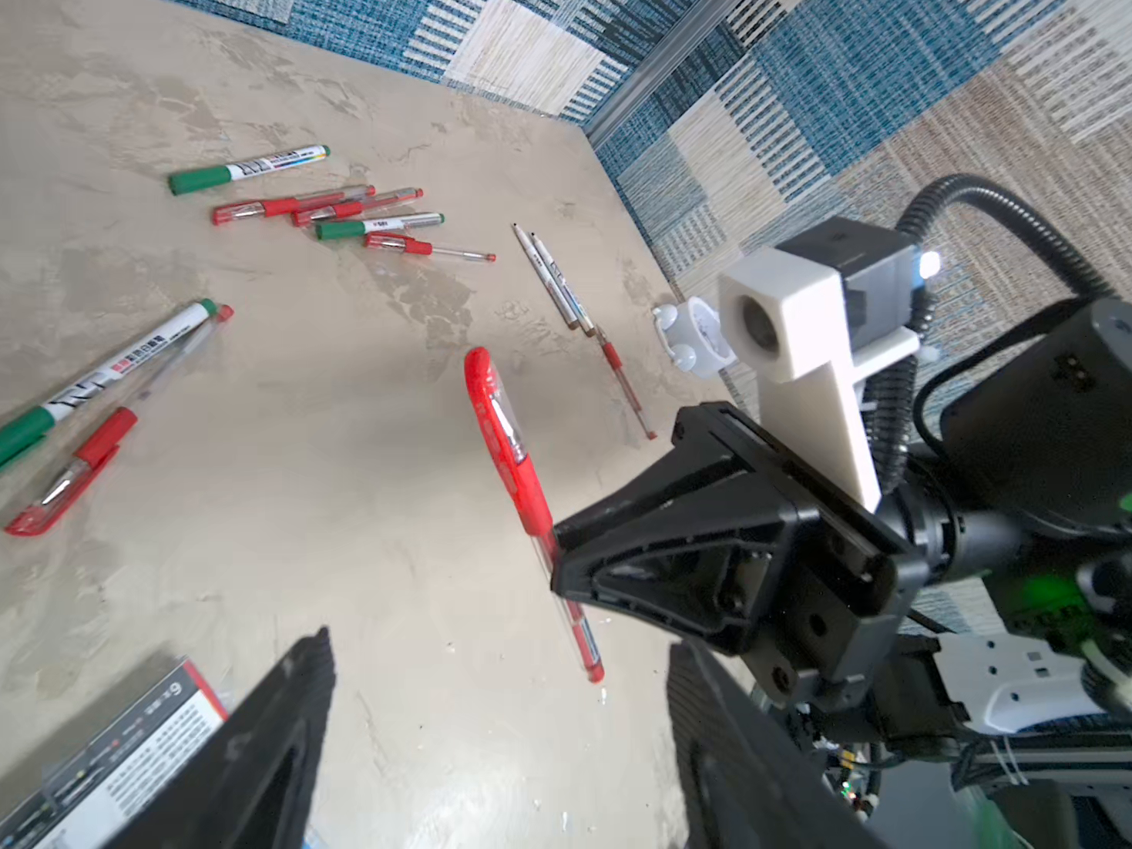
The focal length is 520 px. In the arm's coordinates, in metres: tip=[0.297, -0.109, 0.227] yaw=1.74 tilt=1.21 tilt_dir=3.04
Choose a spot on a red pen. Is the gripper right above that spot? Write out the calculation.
Red pen: pixel (68, 476)
Where the gripper would land: (208, 749)
Offset right in the picture: about -0.092 m
Offset up in the picture: about 0.093 m
Picture right, in the arm's axes = (cos(yaw), sin(yaw)) = (cos(1.74), sin(1.74)) = (-0.168, 0.986)
Picture up, in the arm's axes = (-sin(yaw), cos(yaw)) = (-0.986, -0.168)
Move = offset right * picture right + offset up * picture up = -0.092 * (-0.168, 0.986) + 0.093 * (-0.986, -0.168) = (-0.076, -0.106) m
Goal = tip + move = (0.297, -0.109) + (-0.076, -0.106) = (0.221, -0.215) m
Length of the move = sqrt((-0.076)^2 + (-0.106)^2) = 0.130 m
Lined up (within 0.02 m)? 0.130 >= 0.02, so no
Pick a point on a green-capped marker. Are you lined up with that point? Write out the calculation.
Green-capped marker: pixel (68, 397)
Where the gripper would land: (208, 749)
Offset right in the picture: about -0.105 m
Offset up in the picture: about 0.127 m
Picture right, in the arm's axes = (cos(yaw), sin(yaw)) = (cos(1.74), sin(1.74)) = (-0.168, 0.986)
Picture up, in the arm's axes = (-sin(yaw), cos(yaw)) = (-0.986, -0.168)
Move = offset right * picture right + offset up * picture up = -0.105 * (-0.168, 0.986) + 0.127 * (-0.986, -0.168) = (-0.108, -0.125) m
Goal = tip + move = (0.297, -0.109) + (-0.108, -0.125) = (0.189, -0.234) m
Length of the move = sqrt((-0.108)^2 + (-0.125)^2) = 0.165 m
Lined up (within 0.02 m)? 0.165 >= 0.02, so no
